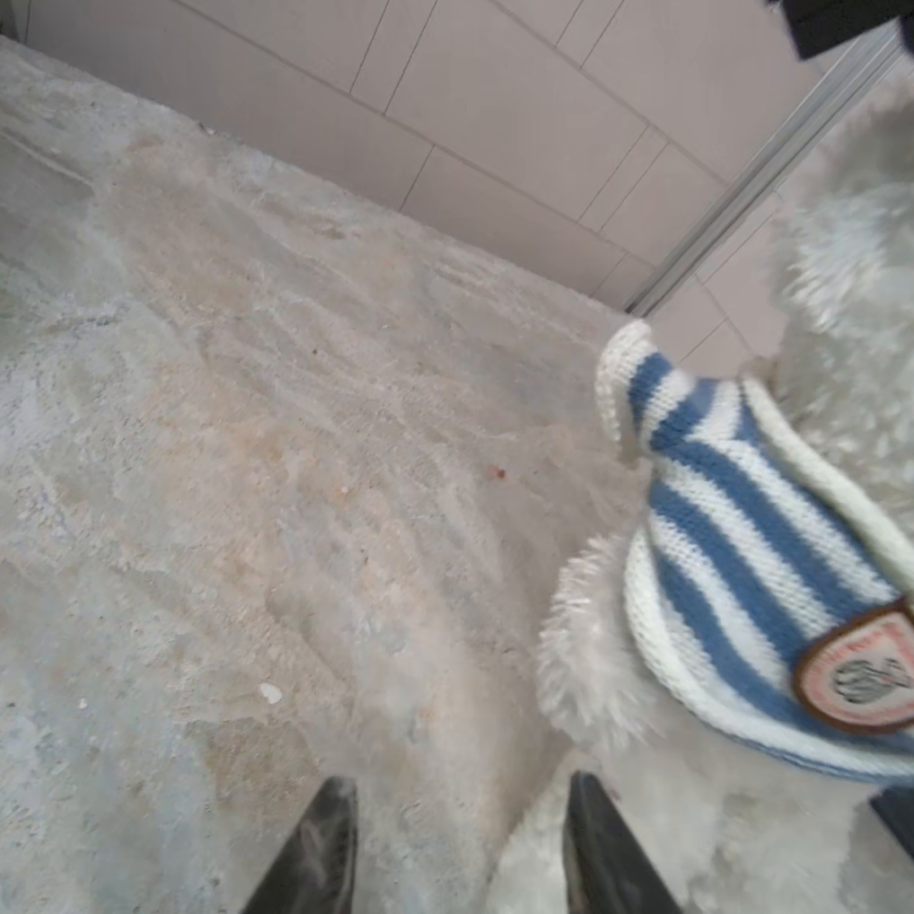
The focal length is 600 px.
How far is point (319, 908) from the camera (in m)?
0.073
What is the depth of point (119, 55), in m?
0.484
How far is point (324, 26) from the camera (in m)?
0.510
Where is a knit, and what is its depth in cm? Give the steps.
Pixel: (768, 556)
Edge pixels: (760, 750), (908, 539)
Apparent size = √((908 - 760)² + (750 - 539)²) = 258 px
Real size ≈ 6.2 cm
Depth = focal length · real size / apparent size = 600 · 6.2 / 258 = 14.4 cm
